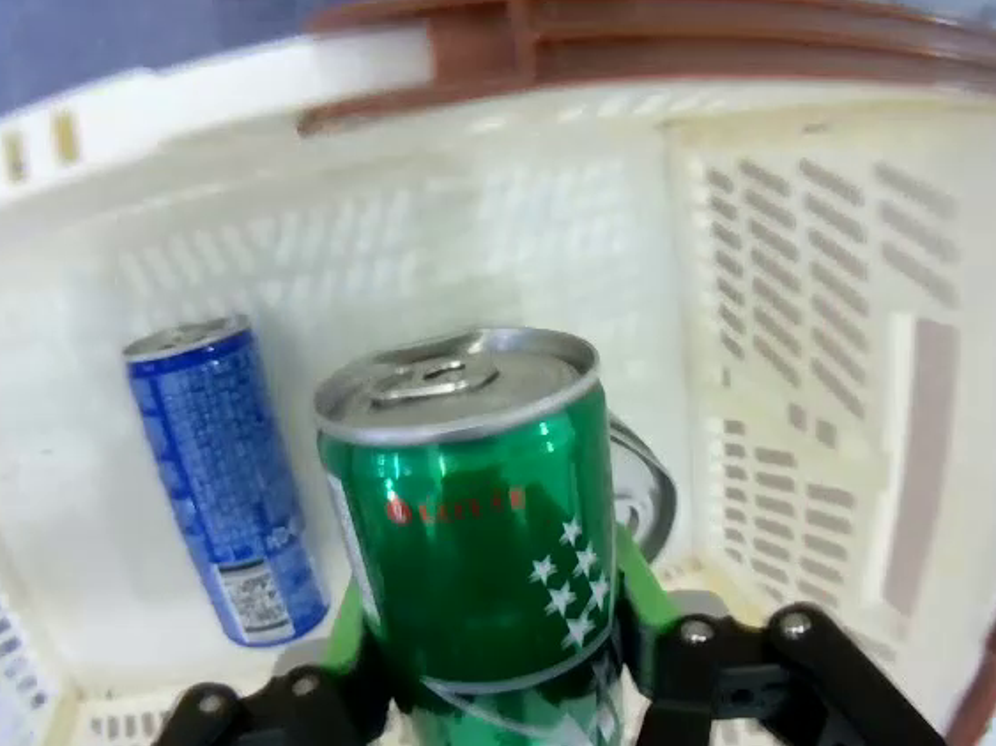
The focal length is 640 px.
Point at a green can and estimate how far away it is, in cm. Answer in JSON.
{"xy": [482, 564], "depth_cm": 9.9}
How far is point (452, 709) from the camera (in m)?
0.108
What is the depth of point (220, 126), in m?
0.065
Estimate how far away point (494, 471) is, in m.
0.096
